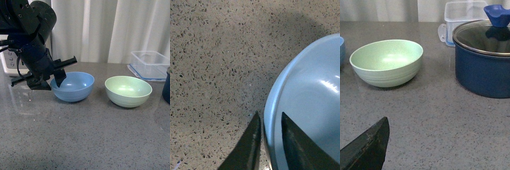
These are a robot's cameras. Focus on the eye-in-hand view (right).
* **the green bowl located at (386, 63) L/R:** left
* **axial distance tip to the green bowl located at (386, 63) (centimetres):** 32.9
